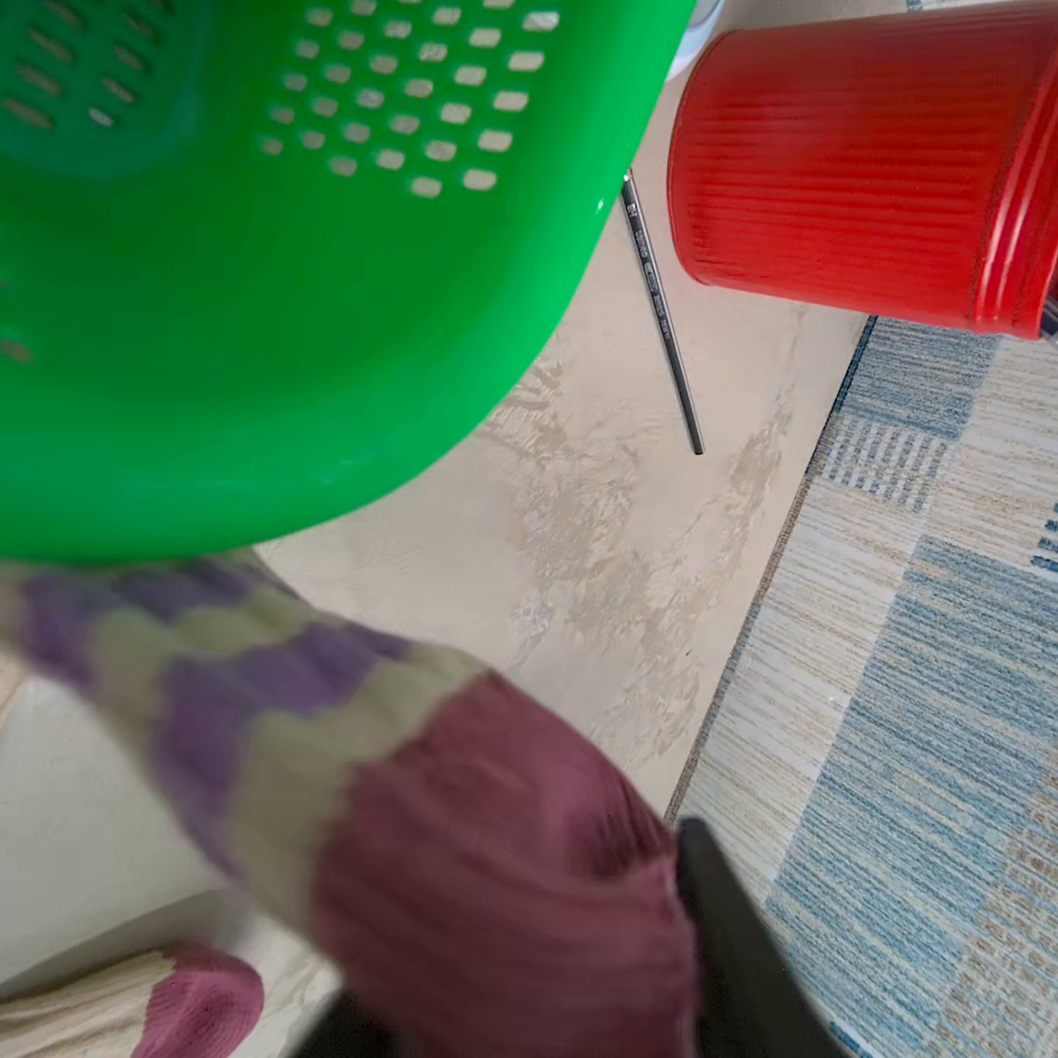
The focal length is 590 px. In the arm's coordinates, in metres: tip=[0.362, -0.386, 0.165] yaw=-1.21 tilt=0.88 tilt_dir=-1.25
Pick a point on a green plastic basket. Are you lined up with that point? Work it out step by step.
Green plastic basket: at (145, 152)
Spot straight below the gripper: (226, 545)
Offset right in the picture: about 0.005 m, ignoring height (the point only appears left of the landing spot because of the viewpoint)
Offset up in the picture: about 0.093 m
Picture right, in the arm's axes = (cos(yaw), sin(yaw)) = (cos(-1.21), sin(-1.21)) = (0.353, -0.936)
Picture up, in the arm's axes = (-sin(yaw), cos(yaw)) = (0.936, 0.353)
Move = offset right * picture right + offset up * picture up = 0.005 * (0.353, -0.936) + 0.093 * (0.936, 0.353) = (0.089, 0.028) m
Target = tip + move = (0.362, -0.386) + (0.089, 0.028) = (0.451, -0.358) m
Distance to move = sqrt(0.089^2 + 0.028^2) = 0.093 m
Lined up (within 0.02 m)? 0.093 >= 0.02, so no
